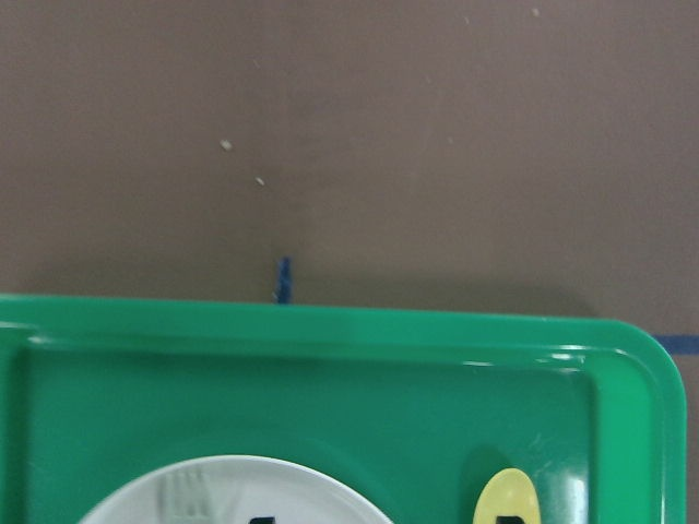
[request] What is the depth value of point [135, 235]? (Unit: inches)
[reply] 9.8 inches.
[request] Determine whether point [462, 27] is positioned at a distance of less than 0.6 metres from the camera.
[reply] Yes.
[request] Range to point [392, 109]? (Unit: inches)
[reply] 10.0 inches.
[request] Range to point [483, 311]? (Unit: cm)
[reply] 25.2 centimetres.
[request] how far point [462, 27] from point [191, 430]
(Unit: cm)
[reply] 24.1 centimetres.
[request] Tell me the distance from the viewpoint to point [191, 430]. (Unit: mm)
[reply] 244 millimetres.
